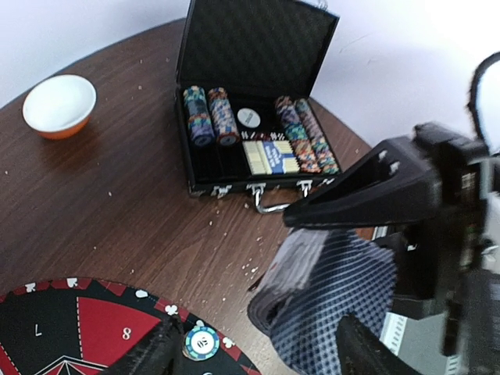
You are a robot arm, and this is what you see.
What is the two-direction offset between the gripper axis and the orange bowl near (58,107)? Answer in a sentence.
=> 324 millimeters to the left and 79 millimeters up should do it.
How far does the hand need to go straight ahead to be even with the orange bowl? Tell me briefly.
=> About 281 millimeters along the axis.
